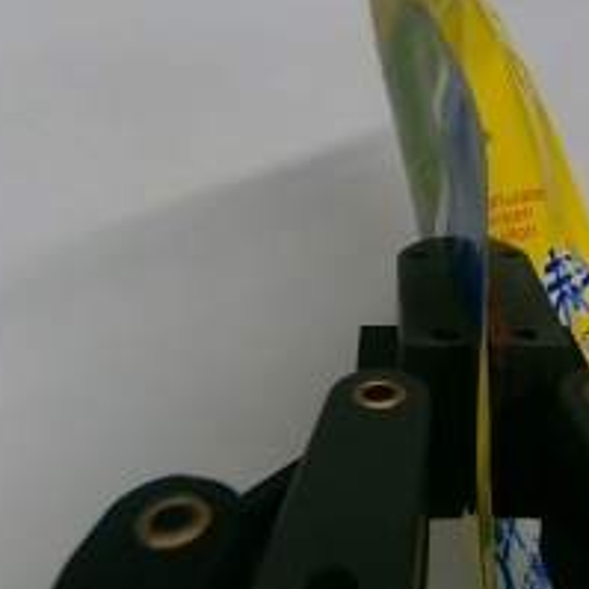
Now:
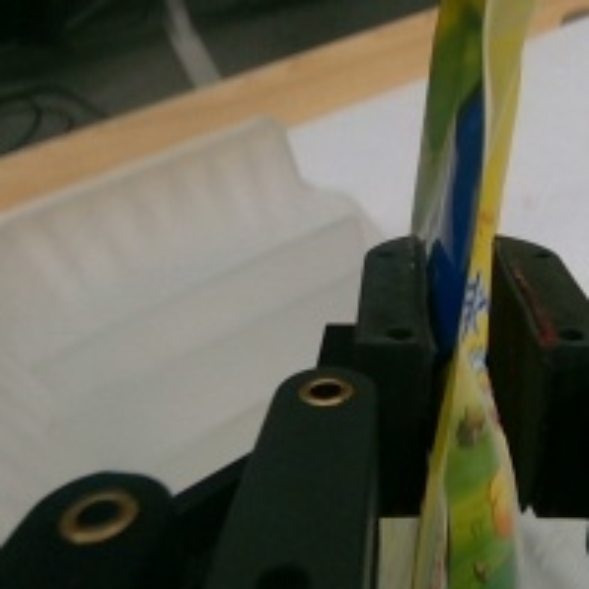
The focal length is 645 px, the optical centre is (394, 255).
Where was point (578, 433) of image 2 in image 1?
on the gripper
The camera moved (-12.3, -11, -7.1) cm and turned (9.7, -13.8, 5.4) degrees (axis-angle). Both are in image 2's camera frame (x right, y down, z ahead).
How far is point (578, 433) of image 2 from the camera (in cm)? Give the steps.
In image 1: it moves with the camera, so can't triangulate
Depth ≈ 7.8 cm
